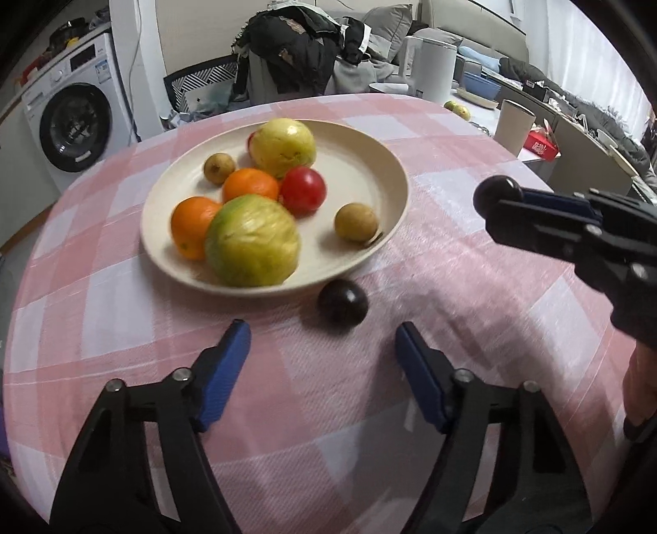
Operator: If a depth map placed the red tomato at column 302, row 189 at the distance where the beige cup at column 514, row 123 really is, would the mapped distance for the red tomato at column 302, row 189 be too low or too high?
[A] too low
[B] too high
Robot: B
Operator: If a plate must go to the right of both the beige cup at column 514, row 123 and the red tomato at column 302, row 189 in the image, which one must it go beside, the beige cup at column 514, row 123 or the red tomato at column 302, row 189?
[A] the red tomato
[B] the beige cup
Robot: B
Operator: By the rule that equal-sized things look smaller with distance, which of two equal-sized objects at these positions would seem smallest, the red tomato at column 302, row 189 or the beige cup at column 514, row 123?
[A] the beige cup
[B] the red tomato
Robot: A
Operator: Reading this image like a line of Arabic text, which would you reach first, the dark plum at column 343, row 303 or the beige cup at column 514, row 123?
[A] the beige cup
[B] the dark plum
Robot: A
